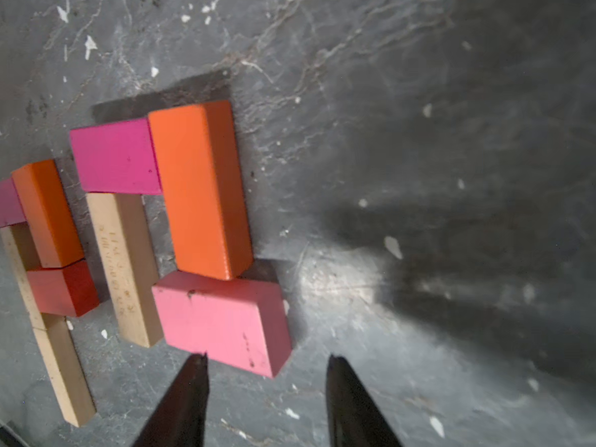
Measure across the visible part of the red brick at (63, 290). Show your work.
Real span ≈ 3.0 cm
Edge pixels: (59, 268), (69, 316)
Span in pixels = √((69 − 59)² + (316 − 268)²) = 49 px
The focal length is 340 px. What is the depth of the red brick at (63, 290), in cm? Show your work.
Depth = focal length × real span ÷ span in pixels = 340 × 3.0 ÷ 49 = 20.8 cm
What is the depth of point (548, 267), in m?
0.086
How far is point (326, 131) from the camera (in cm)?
10.9
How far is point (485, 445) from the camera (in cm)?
10.4
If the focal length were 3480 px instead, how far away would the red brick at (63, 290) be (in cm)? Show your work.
Depth = focal length × real span ÷ span in pixels = 3480 × 3.0 ÷ 49 = 213.1 cm
